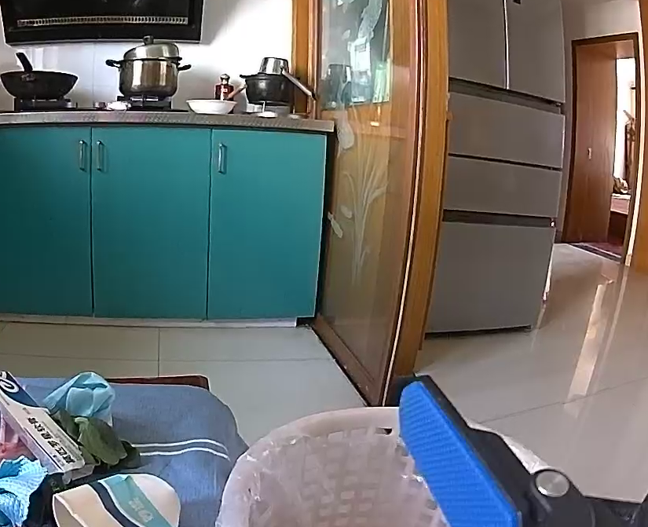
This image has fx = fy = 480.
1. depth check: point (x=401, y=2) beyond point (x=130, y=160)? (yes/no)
no
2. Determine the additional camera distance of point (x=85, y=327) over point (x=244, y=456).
approximately 1249 millimetres
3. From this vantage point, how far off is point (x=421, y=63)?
approximately 1117 millimetres
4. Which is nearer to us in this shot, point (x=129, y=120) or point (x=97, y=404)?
point (x=97, y=404)
